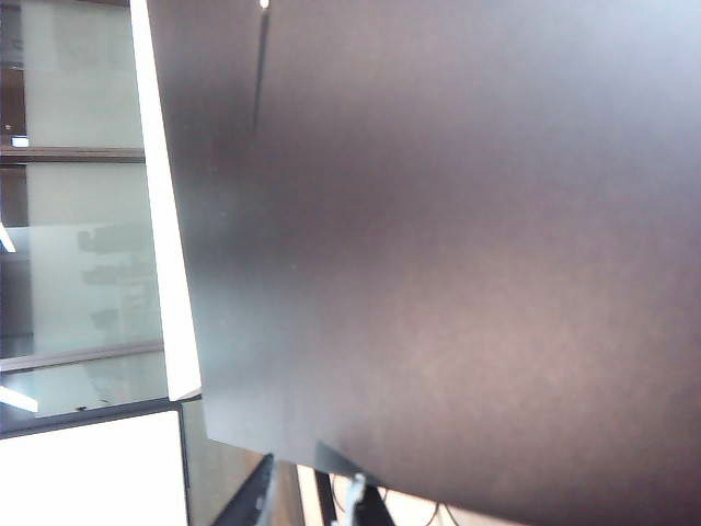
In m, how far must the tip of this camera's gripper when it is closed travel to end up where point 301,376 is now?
0.026

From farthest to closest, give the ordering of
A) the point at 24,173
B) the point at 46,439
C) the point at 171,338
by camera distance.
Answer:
the point at 24,173, the point at 46,439, the point at 171,338

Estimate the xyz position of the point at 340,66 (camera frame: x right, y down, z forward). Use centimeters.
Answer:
(-0.3, -3.5, 9.0)

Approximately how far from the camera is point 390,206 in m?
0.078

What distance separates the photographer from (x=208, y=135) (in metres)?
0.188

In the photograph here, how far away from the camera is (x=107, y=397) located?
2.242 m

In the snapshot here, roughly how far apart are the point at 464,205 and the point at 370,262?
1.06 inches

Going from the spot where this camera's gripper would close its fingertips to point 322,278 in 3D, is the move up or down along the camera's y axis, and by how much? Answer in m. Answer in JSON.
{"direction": "up", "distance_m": 0.033}

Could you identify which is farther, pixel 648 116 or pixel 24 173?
pixel 24 173

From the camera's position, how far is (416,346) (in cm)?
7.4

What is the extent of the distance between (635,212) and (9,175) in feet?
8.859

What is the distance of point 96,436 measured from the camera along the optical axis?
1086 mm

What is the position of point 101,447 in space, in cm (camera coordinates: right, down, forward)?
(-55.4, 40.3, 108.5)

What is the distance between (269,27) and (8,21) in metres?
2.903

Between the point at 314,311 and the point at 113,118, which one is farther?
the point at 113,118

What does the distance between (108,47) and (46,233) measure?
97.6cm

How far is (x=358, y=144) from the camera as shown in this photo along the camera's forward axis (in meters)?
0.086

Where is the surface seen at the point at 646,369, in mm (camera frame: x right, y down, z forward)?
(25, 9, 43)

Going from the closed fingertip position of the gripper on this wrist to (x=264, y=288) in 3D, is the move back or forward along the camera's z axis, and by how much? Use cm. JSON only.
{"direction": "forward", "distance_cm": 4.5}

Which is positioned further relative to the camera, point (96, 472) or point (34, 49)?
point (34, 49)

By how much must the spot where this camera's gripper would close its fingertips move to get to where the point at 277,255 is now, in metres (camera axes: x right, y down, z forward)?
(-0.012, -0.039, 0.033)

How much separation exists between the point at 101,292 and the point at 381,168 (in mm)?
2512

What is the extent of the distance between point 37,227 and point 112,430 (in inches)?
60.02

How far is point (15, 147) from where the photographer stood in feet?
7.286

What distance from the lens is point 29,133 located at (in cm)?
226.6

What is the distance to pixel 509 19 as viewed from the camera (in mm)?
52

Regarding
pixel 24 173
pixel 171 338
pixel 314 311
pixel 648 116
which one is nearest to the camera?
pixel 648 116
